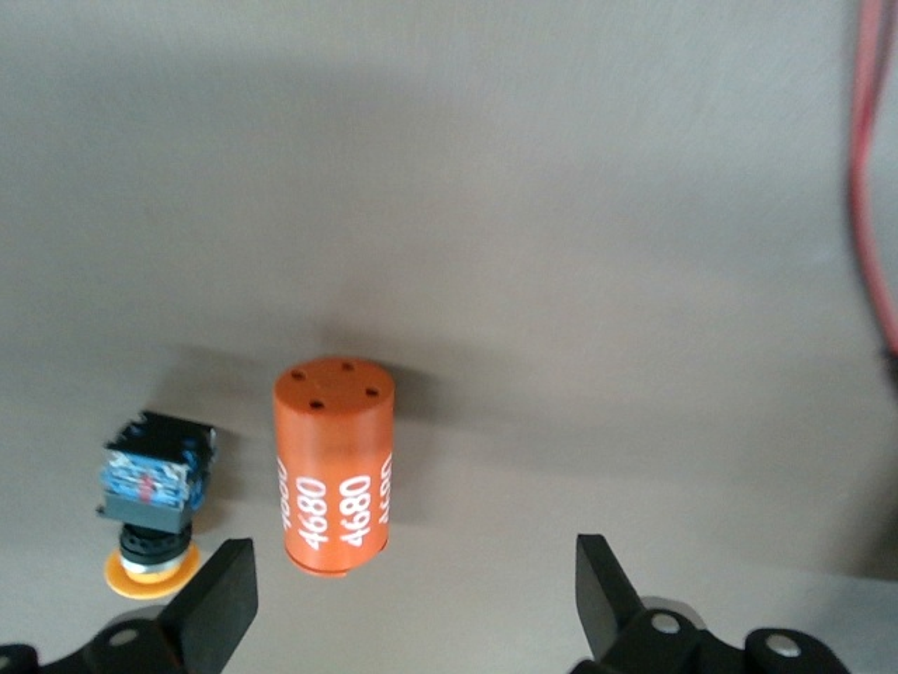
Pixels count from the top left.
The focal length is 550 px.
The length of the orange cylinder is about 8.9 cm.
For the orange cylinder, the width is 4.3 cm.
